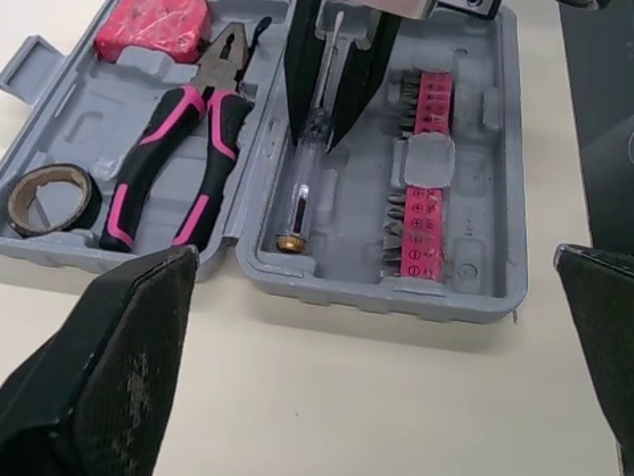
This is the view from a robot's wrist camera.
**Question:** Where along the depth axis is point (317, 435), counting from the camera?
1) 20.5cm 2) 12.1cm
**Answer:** 1) 20.5cm

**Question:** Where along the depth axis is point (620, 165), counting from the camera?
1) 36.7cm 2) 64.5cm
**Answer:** 1) 36.7cm

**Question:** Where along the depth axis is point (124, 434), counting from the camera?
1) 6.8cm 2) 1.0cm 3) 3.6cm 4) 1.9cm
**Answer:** 1) 6.8cm

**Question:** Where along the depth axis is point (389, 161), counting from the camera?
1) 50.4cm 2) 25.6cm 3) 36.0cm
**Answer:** 2) 25.6cm

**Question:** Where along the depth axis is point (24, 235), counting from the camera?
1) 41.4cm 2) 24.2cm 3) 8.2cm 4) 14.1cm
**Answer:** 2) 24.2cm

